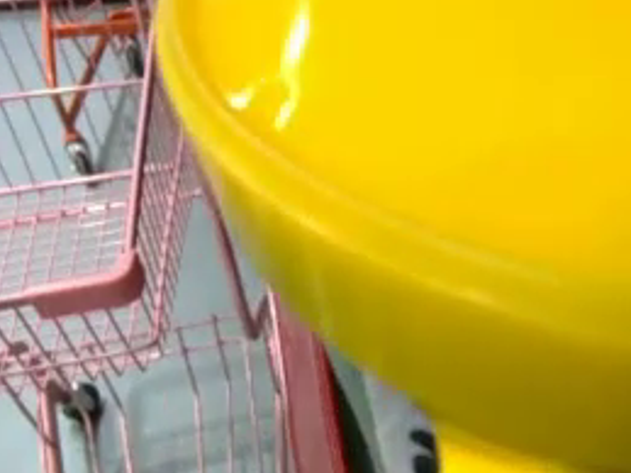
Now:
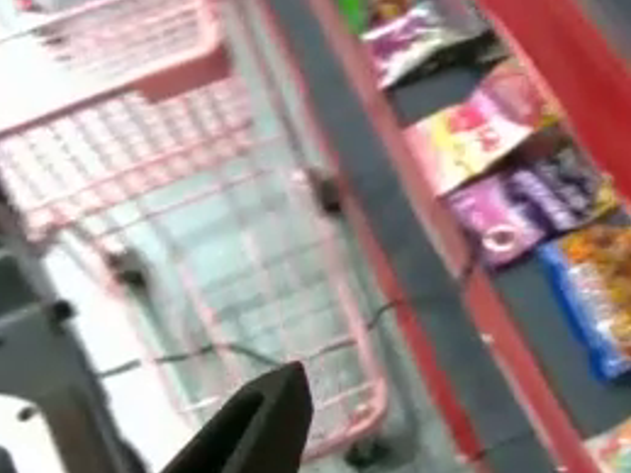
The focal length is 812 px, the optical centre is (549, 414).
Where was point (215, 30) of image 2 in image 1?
[130, 260]
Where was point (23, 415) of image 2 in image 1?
out of view
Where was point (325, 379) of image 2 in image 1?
out of view
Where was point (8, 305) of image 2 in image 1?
out of view
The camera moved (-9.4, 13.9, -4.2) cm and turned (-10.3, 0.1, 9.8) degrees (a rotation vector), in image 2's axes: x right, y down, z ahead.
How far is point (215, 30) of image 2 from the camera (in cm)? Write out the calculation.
Same point in image 1: (130, 260)
Lens distortion: small
Corrected for the turn = (130, 260) rotated by (10.3, -0.1, -9.8) degrees = (76, 181)
Disparity in y = 181 - 30 = 151 px
Pixels from centre = 181 - 414 = -233 px
Depth = (focal length * move down - pixels from centre * move ahead) / disparity = (812 * 13.9 - (-233) * (-4.2)) / 151 = (11286.8 - 978.6) / 151 = 10308.2 / 151 = 68.3 cm
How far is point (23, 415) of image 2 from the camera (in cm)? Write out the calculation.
Same point in image 1: out of view, so can't triangulate
Estimated depth ~ 35.5 cm
